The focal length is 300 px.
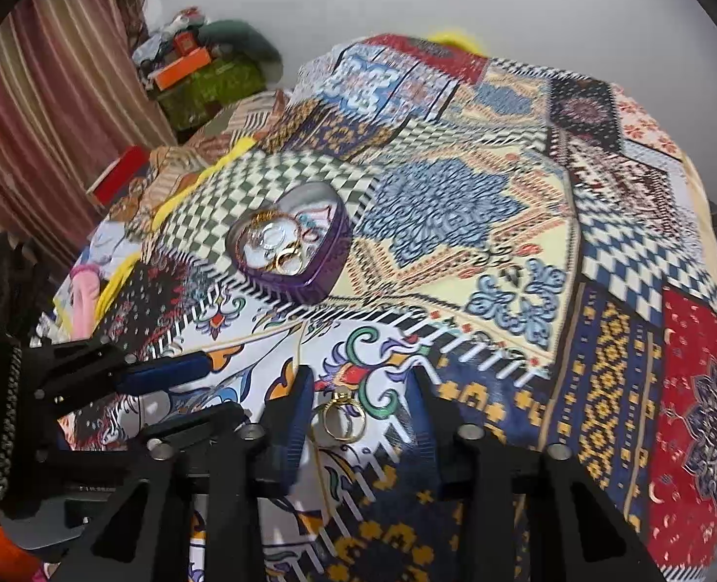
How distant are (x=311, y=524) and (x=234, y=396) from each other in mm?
79

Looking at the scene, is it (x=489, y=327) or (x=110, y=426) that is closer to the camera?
(x=489, y=327)

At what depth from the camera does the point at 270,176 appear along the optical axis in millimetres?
310

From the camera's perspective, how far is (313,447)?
12.4cm

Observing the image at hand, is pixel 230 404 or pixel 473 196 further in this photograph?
pixel 473 196

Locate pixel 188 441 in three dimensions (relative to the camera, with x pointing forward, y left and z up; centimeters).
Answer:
(10.3, 7.4, -6.5)

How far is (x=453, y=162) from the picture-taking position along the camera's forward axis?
261 millimetres

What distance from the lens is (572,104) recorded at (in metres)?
0.380

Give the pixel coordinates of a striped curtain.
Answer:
(49,100)

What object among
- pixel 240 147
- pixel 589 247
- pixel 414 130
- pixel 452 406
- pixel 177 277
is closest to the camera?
pixel 452 406

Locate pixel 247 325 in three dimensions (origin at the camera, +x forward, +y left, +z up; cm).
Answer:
(21.0, 8.2, -2.5)

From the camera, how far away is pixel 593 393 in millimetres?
118

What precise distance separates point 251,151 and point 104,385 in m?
0.369

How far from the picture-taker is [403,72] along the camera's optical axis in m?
0.413

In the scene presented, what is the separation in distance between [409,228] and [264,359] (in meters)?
0.139

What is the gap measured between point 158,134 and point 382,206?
1.782m

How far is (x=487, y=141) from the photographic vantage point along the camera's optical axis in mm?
280

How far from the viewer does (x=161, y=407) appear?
17.4cm
